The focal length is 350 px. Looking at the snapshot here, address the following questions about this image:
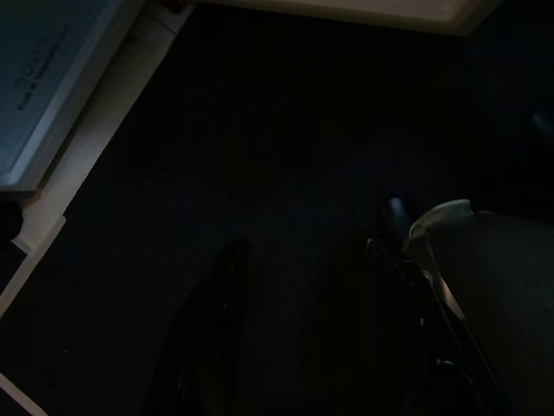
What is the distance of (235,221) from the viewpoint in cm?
64.6

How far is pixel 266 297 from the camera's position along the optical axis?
25.28 inches

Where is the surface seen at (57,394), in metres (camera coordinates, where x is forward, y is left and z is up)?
(0.702, 0.445, -0.374)

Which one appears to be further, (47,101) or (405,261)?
(47,101)

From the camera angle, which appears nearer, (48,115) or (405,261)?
(405,261)

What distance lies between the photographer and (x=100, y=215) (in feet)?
2.213

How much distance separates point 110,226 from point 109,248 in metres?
0.042

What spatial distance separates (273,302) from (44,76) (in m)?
0.556

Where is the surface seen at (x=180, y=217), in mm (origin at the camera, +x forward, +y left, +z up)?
(659, 186, -20)

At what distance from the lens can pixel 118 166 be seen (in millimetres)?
668

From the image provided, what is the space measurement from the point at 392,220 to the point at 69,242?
60.5cm

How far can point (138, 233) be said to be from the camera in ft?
2.190

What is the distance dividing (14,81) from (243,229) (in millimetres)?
467

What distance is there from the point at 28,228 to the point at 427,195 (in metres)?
0.757

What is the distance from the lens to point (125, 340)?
0.680m

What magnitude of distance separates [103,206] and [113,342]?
26.5 cm

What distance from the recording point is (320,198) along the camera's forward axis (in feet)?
2.069

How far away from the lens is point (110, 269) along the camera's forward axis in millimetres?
677

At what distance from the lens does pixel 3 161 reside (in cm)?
61.3

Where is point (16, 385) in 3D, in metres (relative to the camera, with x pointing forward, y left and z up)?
(0.703, 0.527, -0.354)
